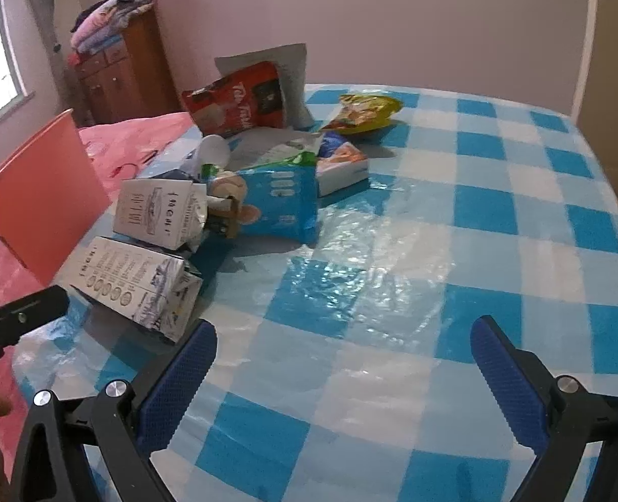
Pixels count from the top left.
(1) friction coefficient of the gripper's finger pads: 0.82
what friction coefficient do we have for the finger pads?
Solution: 0.82
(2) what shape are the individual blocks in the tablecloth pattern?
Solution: squares or rectangles
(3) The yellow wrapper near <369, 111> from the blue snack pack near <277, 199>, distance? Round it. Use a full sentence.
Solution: The distance of the yellow wrapper near <369, 111> from the blue snack pack near <277, 199> is about 18 cm.
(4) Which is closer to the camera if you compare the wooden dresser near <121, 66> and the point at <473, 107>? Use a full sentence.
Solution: Comparing how far the wooden dresser near <121, 66> and the point at <473, 107> are from the camera, the nearer is the point at <473, 107>.
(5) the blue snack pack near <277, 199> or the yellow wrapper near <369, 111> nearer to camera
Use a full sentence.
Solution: Of the yellow wrapper near <369, 111> and the blue snack pack near <277, 199>, the one nearer the lens is the blue snack pack.
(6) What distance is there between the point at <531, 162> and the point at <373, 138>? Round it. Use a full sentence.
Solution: The 3D distance between the point at <531, 162> and the point at <373, 138> comes to 19 cm.
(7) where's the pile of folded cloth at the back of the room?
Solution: It's on top of the wooden dresser.
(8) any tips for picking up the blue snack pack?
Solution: Grip it gently so the soft packet doesn't burst or crush what's inside.
